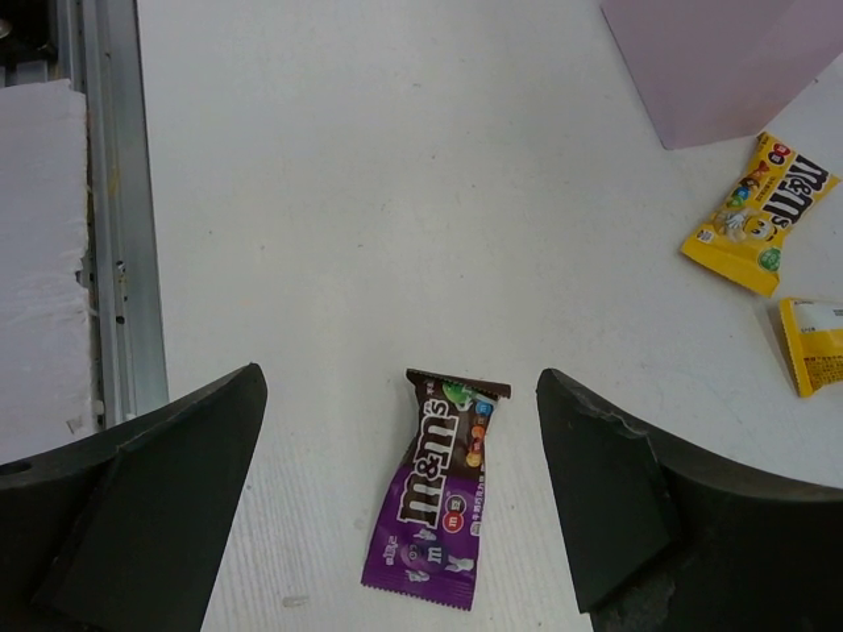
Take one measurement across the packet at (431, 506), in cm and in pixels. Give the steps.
Real size ~ 12.2 cm
Edges: (416, 595), (455, 378)
Apparent size = sqrt((455 - 416)**2 + (595 - 378)**2) = 220 px
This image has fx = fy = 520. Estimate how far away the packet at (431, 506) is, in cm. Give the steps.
Distance from the camera = focal length * real size / apparent size = 520 * 12.2 / 220 = 28.8 cm
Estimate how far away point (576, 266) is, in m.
0.36
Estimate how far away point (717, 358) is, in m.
0.34
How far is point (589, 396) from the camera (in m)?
0.12
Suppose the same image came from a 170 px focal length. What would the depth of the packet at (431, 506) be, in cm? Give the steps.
Distance from the camera = focal length * real size / apparent size = 170 * 12.2 / 220 = 9.4 cm
